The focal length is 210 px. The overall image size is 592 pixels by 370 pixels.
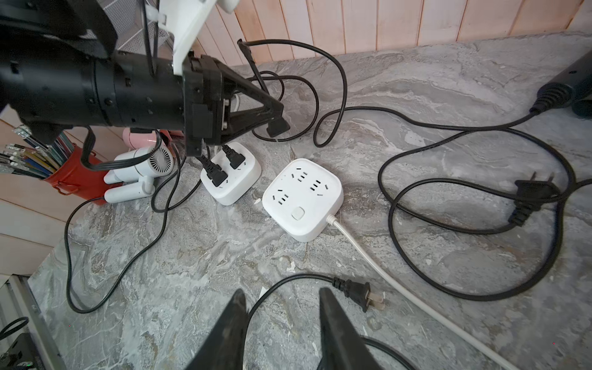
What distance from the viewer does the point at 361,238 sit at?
26.3cm

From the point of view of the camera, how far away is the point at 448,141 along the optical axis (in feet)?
0.90

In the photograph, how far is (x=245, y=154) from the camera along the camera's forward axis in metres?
0.38

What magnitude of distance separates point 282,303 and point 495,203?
10.58 inches

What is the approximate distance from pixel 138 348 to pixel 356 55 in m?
0.63

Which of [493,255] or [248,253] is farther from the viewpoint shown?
[248,253]

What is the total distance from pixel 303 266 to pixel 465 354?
0.545 feet

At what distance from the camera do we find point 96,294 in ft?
1.24

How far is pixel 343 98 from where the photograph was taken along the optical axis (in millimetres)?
375

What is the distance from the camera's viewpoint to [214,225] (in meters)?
0.36

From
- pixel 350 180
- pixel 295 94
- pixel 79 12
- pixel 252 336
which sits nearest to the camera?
pixel 79 12

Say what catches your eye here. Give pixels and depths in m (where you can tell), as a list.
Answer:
- empty white power strip (302, 195): 0.290 m
- black plug (278, 127)

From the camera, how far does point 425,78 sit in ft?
1.17

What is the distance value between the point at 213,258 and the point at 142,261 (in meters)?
0.16

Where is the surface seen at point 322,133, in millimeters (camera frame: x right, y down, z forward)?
(71, -84, 378)

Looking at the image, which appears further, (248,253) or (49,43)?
(248,253)

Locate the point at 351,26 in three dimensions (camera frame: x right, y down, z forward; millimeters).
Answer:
(147, -318, 452)

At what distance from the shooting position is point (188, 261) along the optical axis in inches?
13.40
